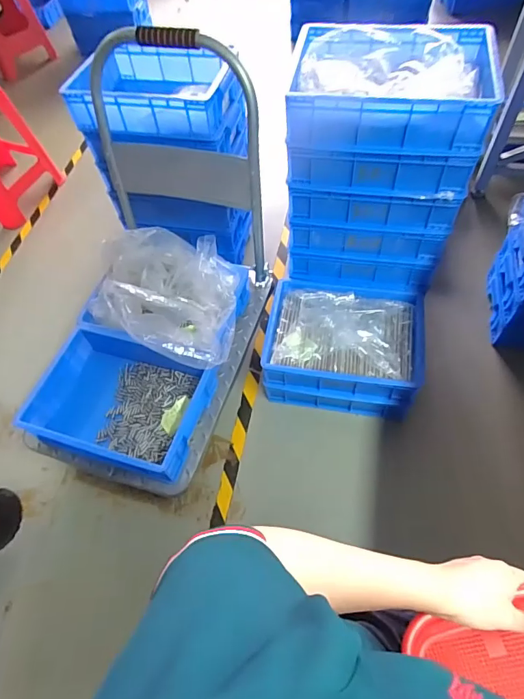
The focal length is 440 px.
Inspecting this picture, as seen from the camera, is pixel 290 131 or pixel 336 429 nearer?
pixel 290 131

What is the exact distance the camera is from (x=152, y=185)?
3.985 feet

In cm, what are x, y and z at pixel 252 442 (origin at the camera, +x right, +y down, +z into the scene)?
(-2.8, 26.0, 122.6)

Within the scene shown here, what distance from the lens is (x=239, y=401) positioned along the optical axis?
1286 millimetres

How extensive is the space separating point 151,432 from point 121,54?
41.75 inches

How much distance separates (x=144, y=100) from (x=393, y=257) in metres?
0.738

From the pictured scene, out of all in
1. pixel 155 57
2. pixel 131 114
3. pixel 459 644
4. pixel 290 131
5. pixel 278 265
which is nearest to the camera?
pixel 459 644

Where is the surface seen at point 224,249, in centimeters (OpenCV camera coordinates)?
(-11.9, -32.0, 139.6)

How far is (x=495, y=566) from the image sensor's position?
0.423 meters

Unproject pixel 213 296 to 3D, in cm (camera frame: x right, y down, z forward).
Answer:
(-12.8, -14.1, 116.4)

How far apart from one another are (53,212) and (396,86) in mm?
1466

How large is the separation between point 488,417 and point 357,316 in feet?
1.712

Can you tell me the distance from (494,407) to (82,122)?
139.8 cm

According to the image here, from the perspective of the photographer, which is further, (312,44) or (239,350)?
(239,350)

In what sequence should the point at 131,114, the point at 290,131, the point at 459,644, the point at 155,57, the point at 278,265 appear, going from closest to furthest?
the point at 459,644, the point at 290,131, the point at 131,114, the point at 155,57, the point at 278,265

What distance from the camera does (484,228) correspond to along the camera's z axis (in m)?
1.563

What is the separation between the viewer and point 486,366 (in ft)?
4.395

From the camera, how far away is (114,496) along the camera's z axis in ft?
3.799

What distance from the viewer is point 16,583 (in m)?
1.090

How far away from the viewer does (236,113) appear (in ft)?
4.026

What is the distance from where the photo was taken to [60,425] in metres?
1.111

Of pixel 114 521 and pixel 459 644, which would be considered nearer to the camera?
pixel 459 644

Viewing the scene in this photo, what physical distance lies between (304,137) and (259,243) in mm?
346
